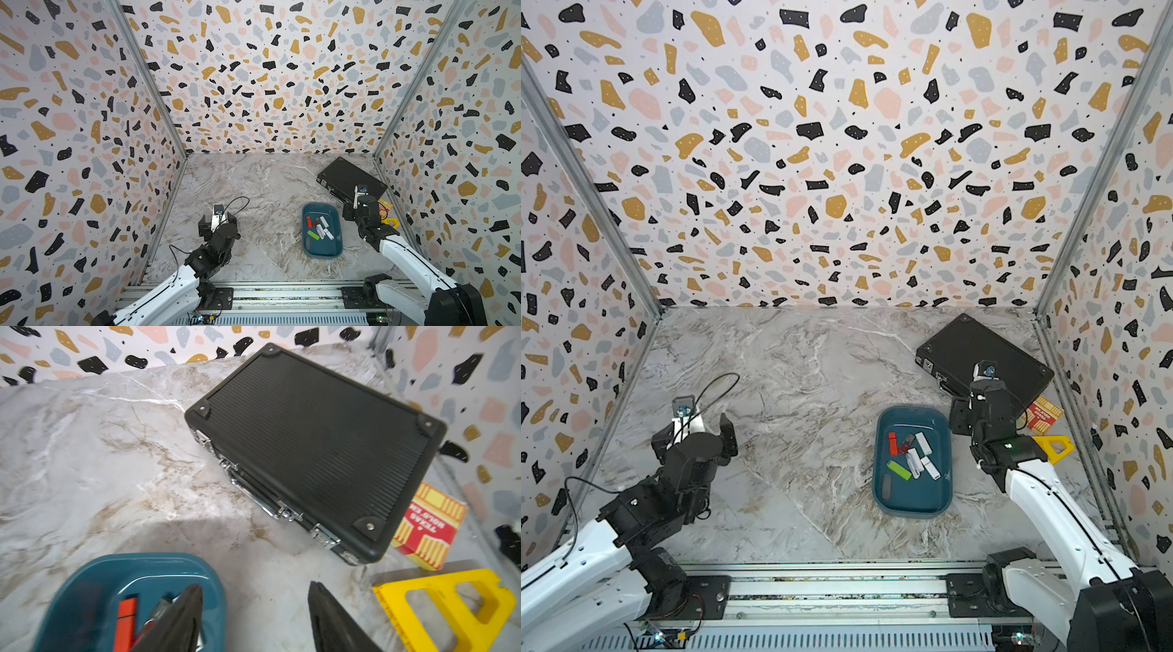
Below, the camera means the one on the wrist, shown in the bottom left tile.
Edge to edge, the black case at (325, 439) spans 28.9 cm.
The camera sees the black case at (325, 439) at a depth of 22.8 cm.
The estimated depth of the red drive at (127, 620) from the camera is 20.5 cm.
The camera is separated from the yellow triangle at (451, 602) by 19.1 cm.
